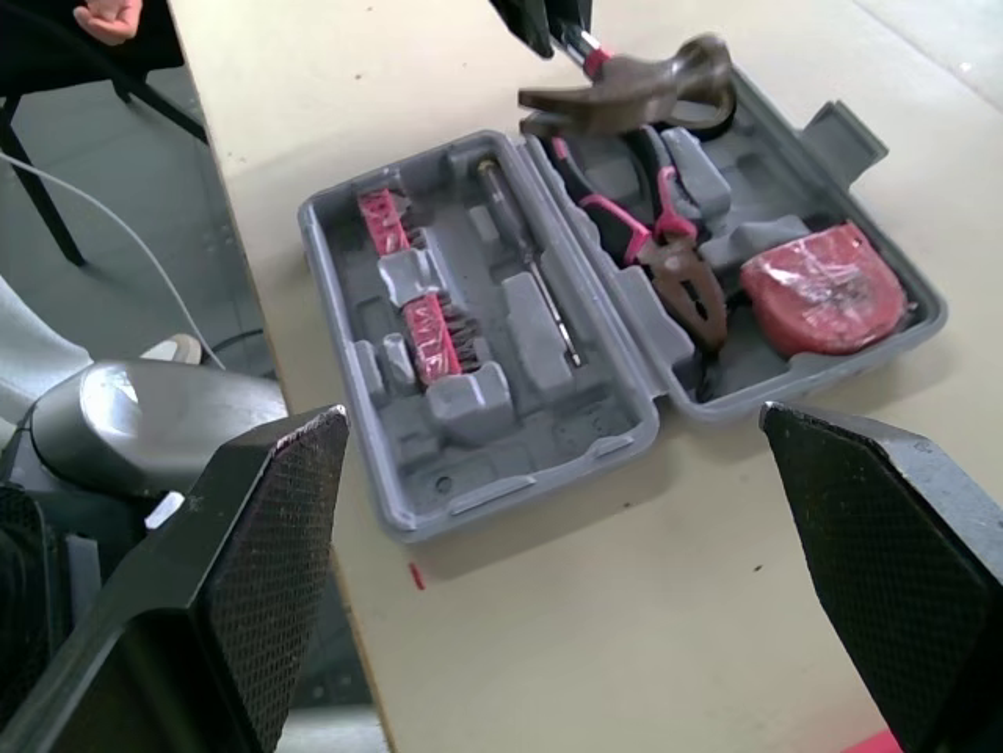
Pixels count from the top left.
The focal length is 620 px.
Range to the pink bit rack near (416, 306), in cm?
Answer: About 29.0cm.
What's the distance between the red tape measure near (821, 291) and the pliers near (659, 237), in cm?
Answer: About 7.7cm.
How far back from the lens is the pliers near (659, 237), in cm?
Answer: About 29.5cm.
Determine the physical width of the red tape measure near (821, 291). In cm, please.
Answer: About 5.9cm.
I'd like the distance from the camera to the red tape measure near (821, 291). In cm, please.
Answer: About 25.6cm.
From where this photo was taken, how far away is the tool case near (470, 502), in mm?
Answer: About 236mm.
